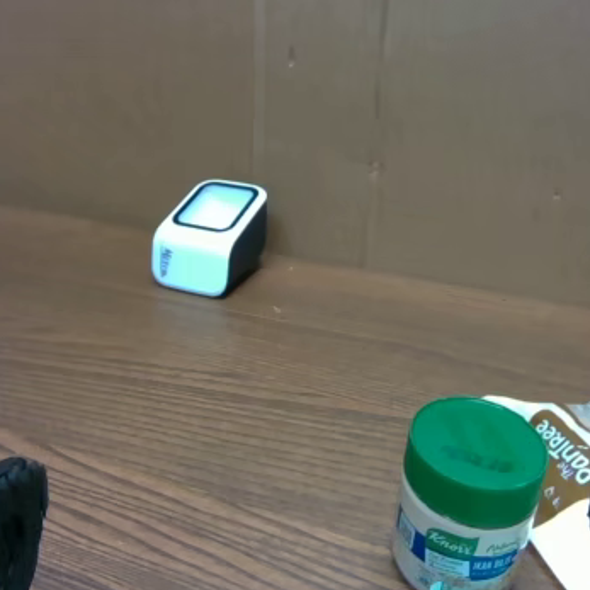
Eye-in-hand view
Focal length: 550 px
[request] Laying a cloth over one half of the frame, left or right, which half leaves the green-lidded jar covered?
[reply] right
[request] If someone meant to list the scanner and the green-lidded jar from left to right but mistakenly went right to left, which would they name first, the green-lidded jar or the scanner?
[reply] the green-lidded jar
